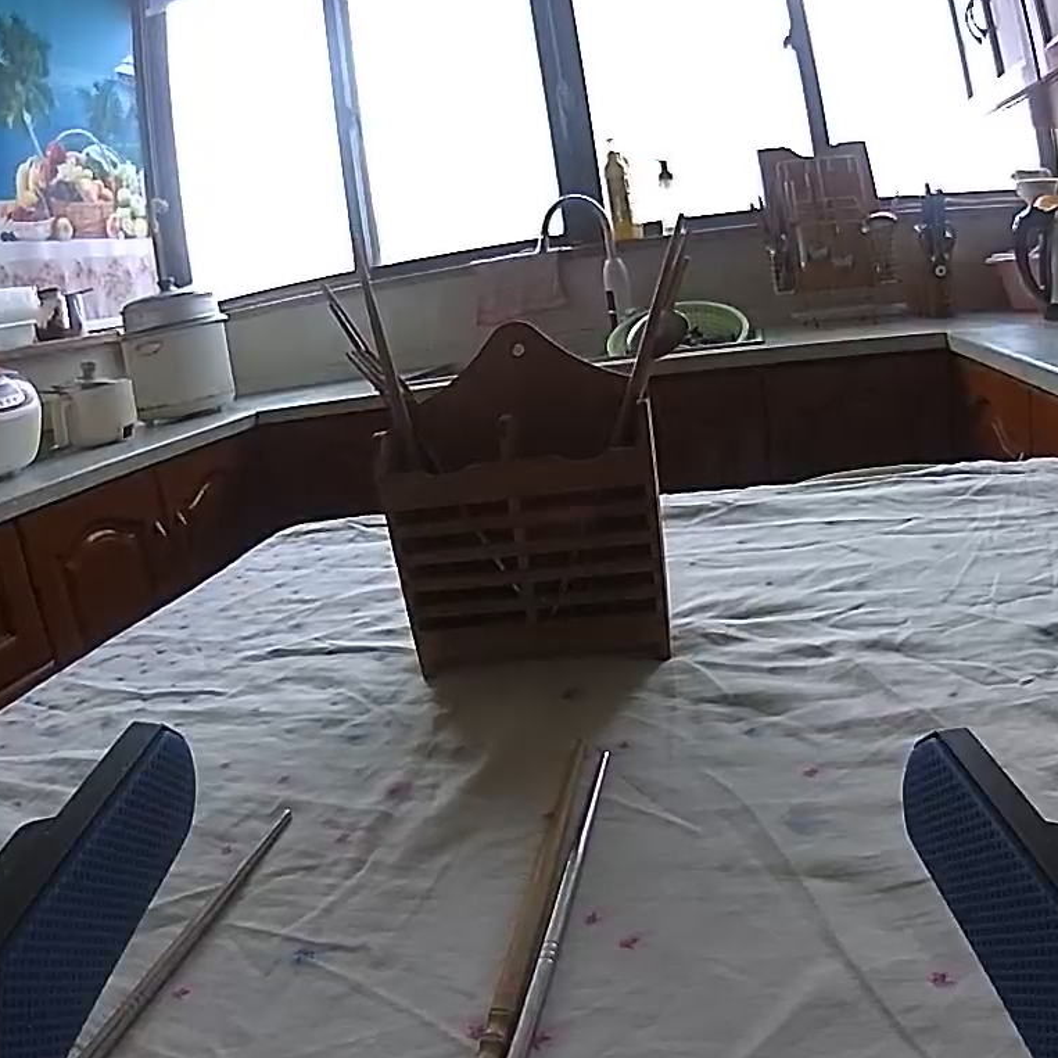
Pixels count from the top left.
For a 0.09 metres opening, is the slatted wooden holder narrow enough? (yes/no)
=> no
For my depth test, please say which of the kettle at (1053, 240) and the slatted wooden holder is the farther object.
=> the kettle
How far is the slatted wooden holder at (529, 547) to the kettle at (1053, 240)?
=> 1.45 metres
